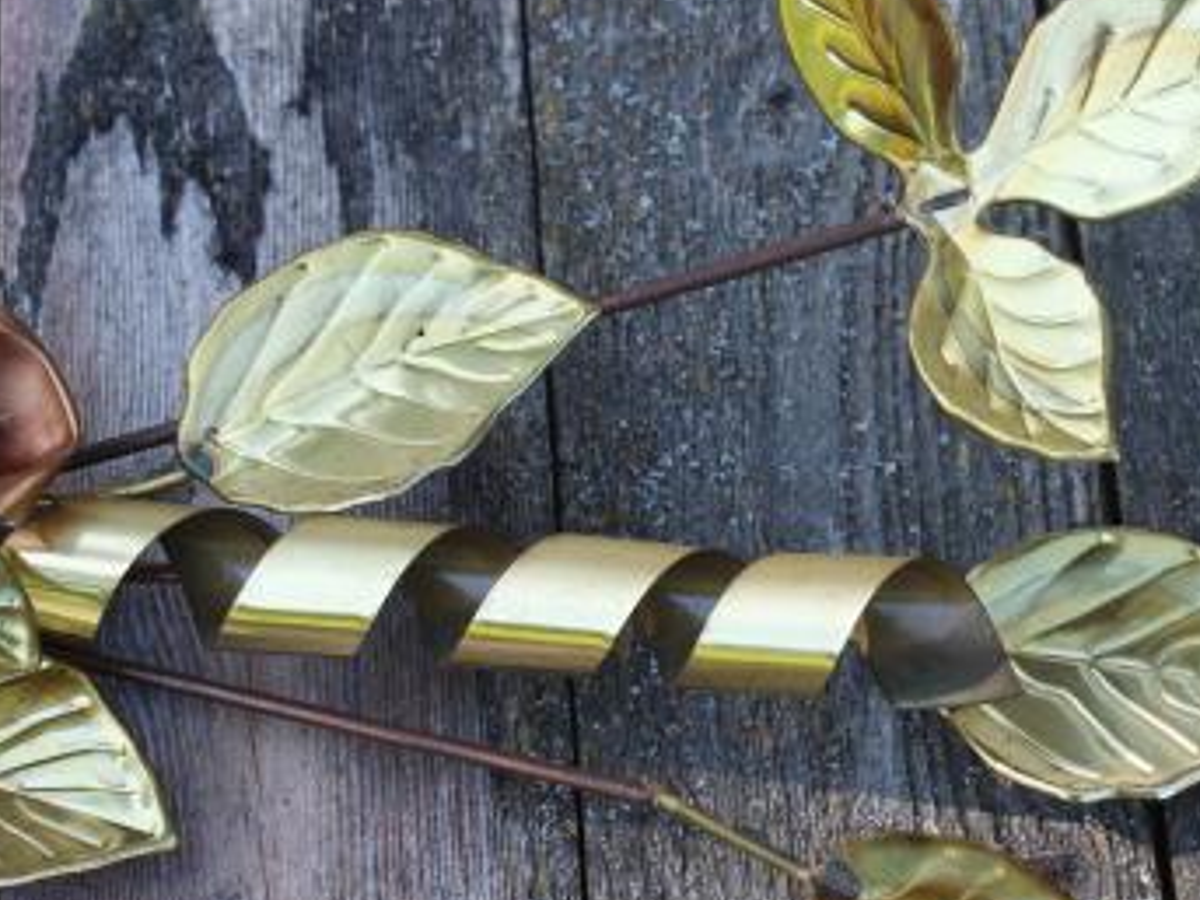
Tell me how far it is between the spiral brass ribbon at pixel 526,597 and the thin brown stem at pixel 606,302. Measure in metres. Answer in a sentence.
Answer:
Taking depth into account, the spiral brass ribbon at pixel 526,597 and the thin brown stem at pixel 606,302 are 0.063 metres apart.
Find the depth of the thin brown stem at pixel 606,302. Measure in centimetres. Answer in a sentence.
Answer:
Relative to the camera, the thin brown stem at pixel 606,302 sits at a depth of 78.1 centimetres.
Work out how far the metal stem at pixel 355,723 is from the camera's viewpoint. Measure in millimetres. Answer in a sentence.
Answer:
The z-distance from the camera to the metal stem at pixel 355,723 is 772 millimetres.
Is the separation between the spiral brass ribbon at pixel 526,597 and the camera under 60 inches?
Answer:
yes
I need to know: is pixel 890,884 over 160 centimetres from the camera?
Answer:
no
